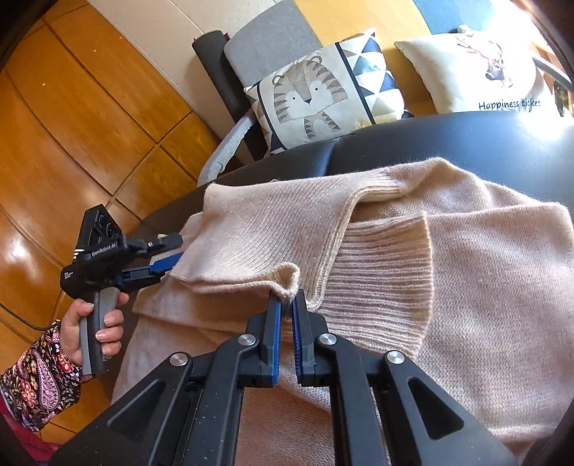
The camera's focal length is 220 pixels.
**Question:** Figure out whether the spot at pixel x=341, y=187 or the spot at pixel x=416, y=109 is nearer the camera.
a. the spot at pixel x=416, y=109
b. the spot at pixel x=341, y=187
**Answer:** b.

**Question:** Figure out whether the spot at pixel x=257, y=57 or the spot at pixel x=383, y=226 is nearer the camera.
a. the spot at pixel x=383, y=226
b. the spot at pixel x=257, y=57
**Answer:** a.

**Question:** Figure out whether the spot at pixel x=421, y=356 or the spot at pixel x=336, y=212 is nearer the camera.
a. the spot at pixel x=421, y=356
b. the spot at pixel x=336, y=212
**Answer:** a.

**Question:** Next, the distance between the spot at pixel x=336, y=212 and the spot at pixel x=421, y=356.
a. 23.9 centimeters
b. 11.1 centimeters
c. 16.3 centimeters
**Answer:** b.

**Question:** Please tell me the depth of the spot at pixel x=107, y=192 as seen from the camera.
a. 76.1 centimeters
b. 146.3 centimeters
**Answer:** a.

